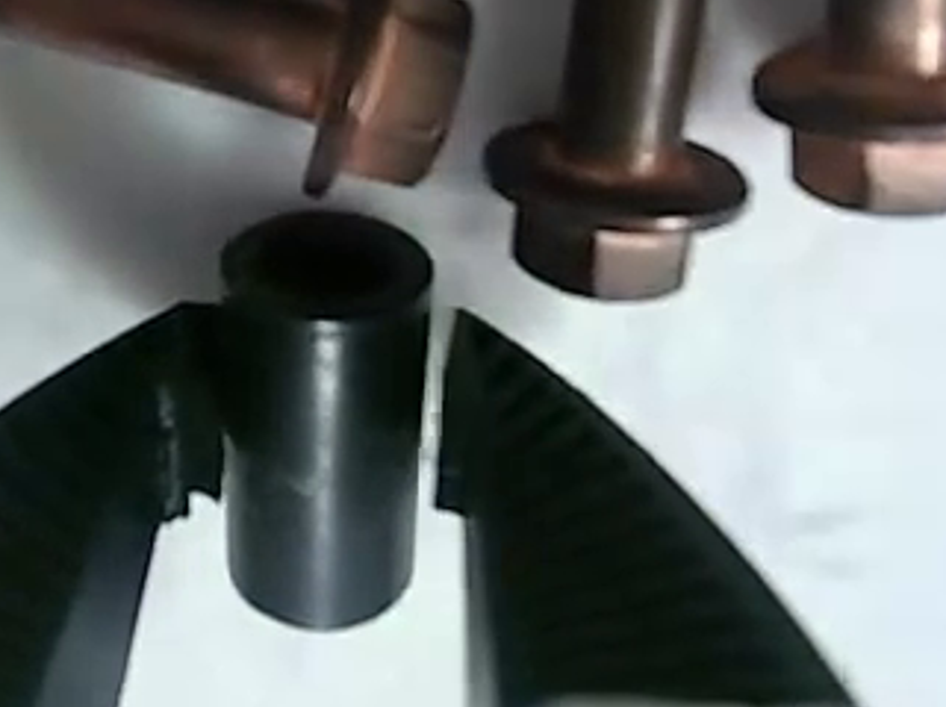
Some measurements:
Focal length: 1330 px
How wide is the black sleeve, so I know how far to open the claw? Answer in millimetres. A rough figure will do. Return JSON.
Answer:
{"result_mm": 17}
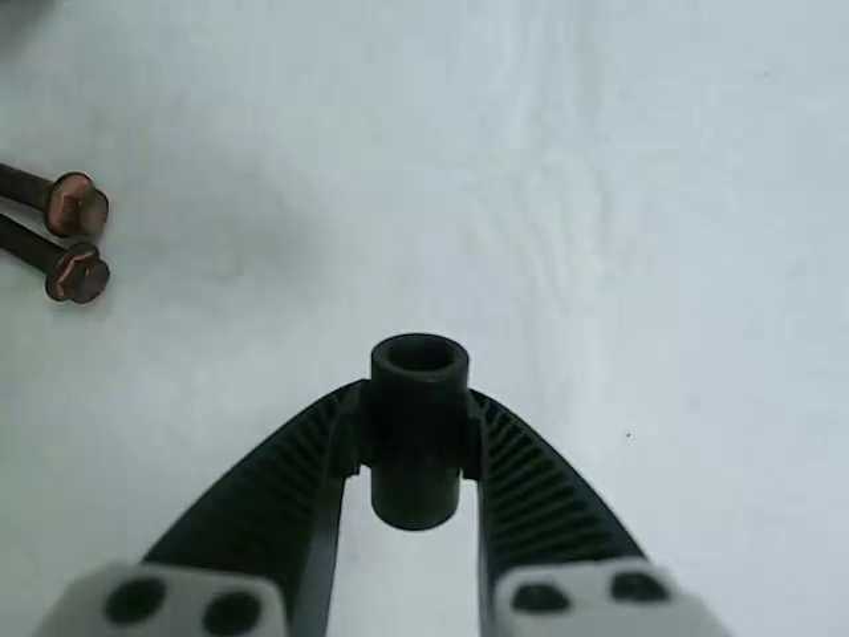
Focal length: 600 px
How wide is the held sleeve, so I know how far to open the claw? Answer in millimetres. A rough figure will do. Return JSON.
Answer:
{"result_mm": 20}
